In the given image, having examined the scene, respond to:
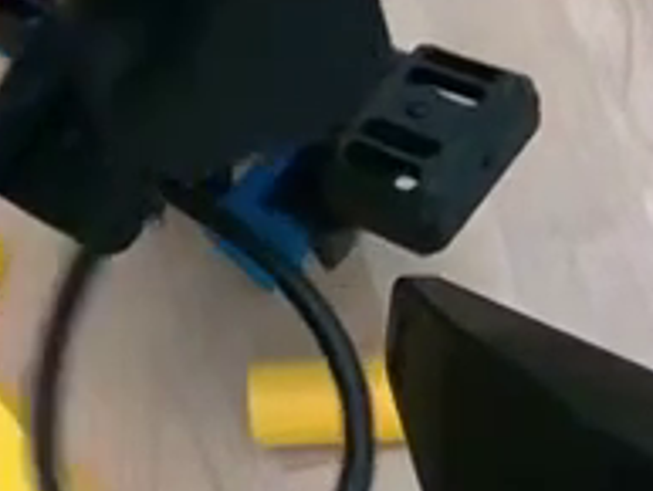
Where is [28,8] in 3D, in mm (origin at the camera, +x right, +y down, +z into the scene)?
(-96, -77, 343)

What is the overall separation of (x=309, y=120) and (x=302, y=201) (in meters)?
0.099

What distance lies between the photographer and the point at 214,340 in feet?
1.345

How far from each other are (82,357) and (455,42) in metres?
0.183

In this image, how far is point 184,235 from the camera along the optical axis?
420 mm

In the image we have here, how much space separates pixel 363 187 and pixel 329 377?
107 millimetres

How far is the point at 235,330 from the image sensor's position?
1.345 ft

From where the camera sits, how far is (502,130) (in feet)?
0.966

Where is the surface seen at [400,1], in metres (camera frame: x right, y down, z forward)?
(0.027, -0.094, 0.435)

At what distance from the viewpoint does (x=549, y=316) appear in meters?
0.401

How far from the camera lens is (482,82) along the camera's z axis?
299 millimetres

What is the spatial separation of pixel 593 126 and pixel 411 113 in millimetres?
139

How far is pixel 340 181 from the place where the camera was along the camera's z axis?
292 mm

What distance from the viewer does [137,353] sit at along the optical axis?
0.411 metres

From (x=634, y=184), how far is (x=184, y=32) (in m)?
0.249

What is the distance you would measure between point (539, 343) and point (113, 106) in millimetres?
124

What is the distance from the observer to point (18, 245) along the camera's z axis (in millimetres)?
427

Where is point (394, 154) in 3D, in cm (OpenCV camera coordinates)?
(1.6, -2.3, 28.8)

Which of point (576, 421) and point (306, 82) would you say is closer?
point (576, 421)
